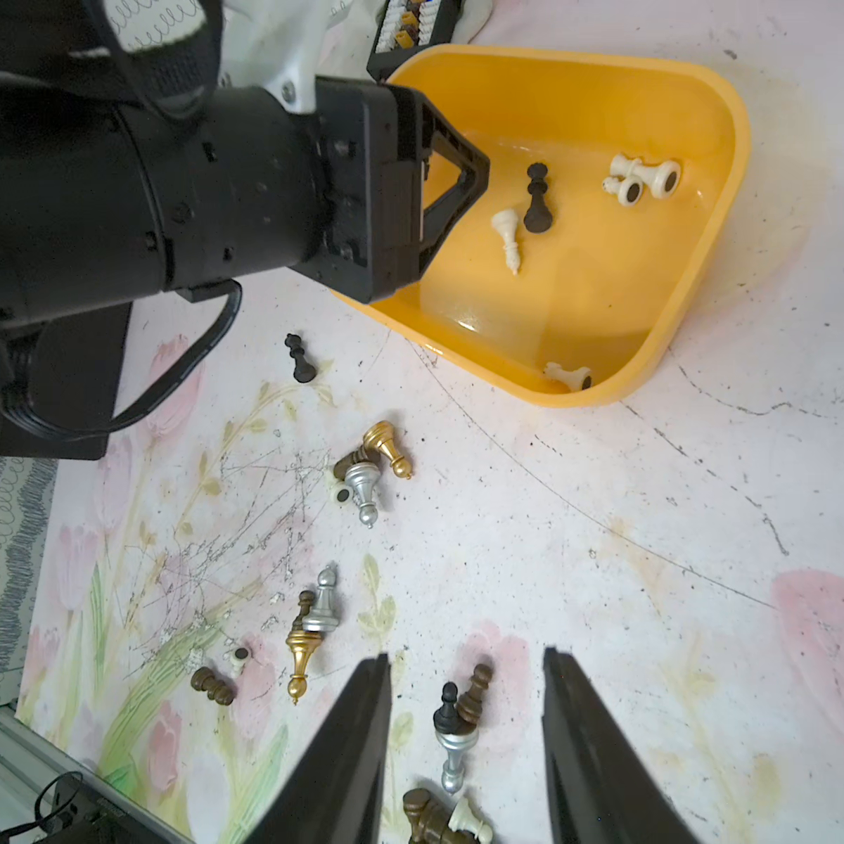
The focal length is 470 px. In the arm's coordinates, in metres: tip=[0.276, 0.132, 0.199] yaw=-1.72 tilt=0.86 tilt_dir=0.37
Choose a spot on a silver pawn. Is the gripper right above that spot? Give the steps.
Silver pawn: at (318, 622)
Spot straight below the gripper: (633, 598)
Error right in the picture ≈ -0.210 m
Error up in the picture ≈ -0.027 m
Picture right, in the arm's axes = (cos(yaw), sin(yaw)) = (cos(-1.72), sin(-1.72)) = (-0.149, -0.989)
Picture up, in the arm's axes = (-sin(yaw), cos(yaw)) = (0.989, -0.149)
Move = error right × picture right + error up × picture up = -0.210 × (-0.149, -0.989) + (-0.027) × (0.989, -0.149) = (0.005, 0.212) m
Goal = tip + move = (0.276, 0.132) + (0.005, 0.212) = (0.281, 0.344) m
Distance to move = √(0.005² + 0.212²) = 0.212 m
Lined up (within 0.02 m)? 0.212 ≥ 0.02, so no
